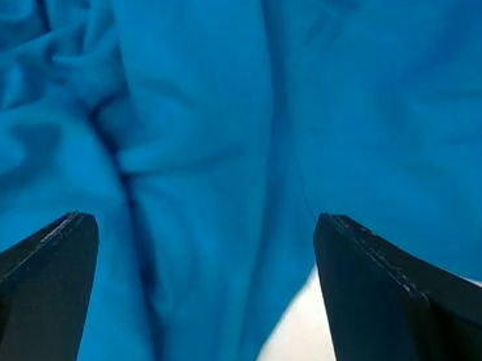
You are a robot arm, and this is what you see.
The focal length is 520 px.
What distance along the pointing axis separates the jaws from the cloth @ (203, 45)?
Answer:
6.3 cm
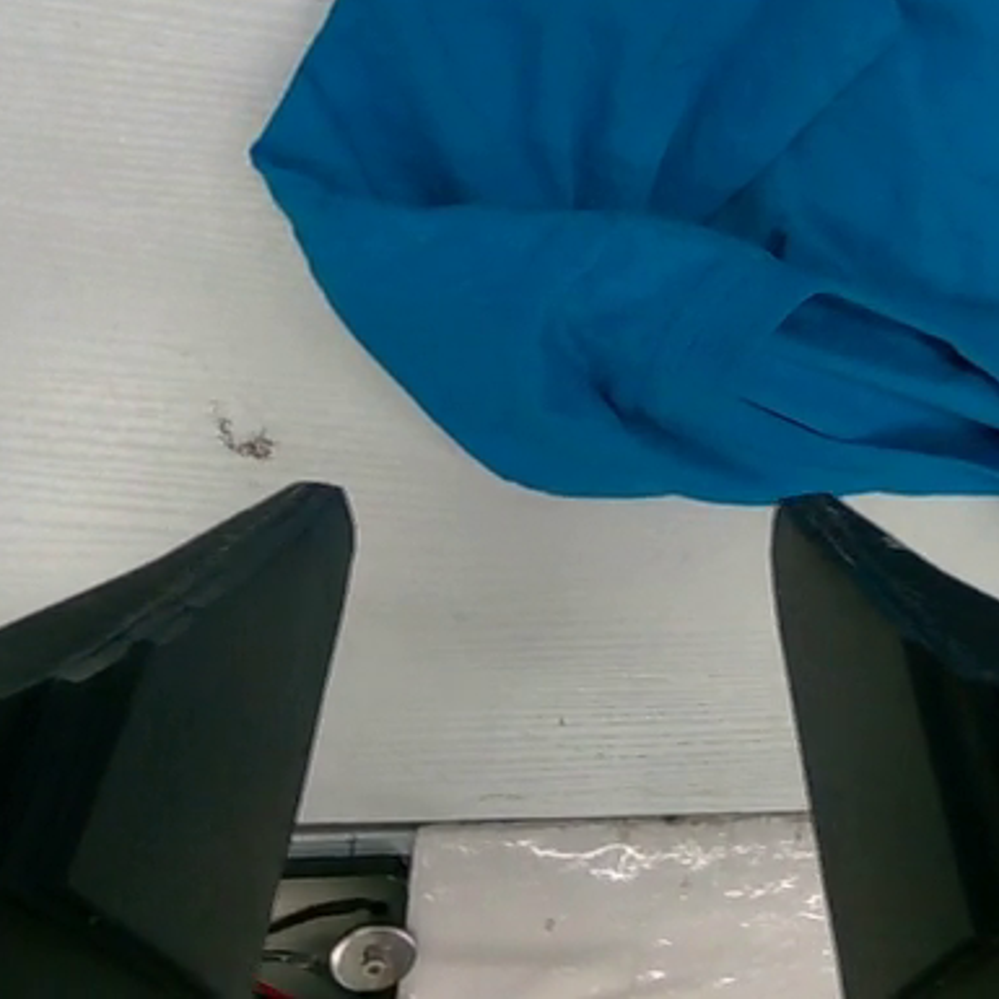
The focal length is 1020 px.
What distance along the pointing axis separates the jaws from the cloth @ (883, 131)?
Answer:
15.2 cm
